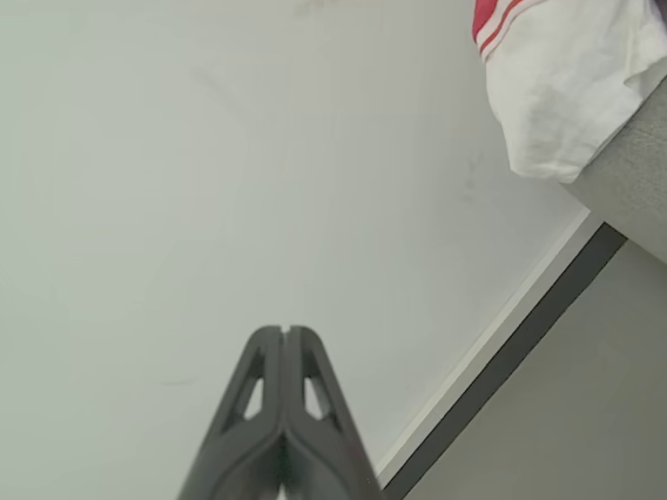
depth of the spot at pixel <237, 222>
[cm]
59.4

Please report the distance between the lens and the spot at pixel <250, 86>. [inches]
21.4

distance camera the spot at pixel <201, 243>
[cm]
59.6

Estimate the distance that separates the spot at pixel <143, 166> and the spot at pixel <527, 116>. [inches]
14.4

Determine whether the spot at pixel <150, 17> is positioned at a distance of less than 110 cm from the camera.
yes

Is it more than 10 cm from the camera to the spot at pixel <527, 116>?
yes

